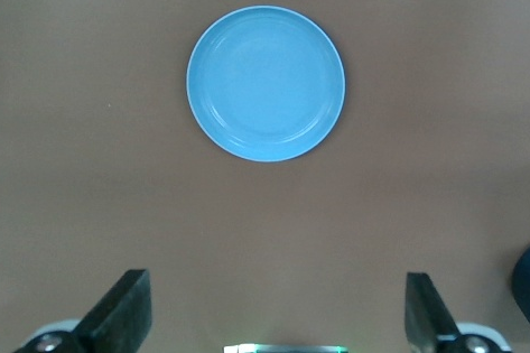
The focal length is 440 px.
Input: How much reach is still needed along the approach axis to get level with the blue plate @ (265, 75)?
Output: To be level with the blue plate @ (265, 75), the gripper must still advance 41.3 centimeters.
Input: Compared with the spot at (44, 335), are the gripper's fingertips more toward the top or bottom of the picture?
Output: The gripper's fingertips are closer to the top edge than the spot at (44, 335).
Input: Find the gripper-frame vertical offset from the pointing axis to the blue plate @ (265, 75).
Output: Looking through the wrist camera, the vertical separation between the gripper's forward line and the blue plate @ (265, 75) is 7.7 centimeters up.
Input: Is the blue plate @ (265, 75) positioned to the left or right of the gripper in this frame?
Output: With the gripper as reference, the blue plate @ (265, 75) sits to the left.
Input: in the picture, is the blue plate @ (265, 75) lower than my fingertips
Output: No.
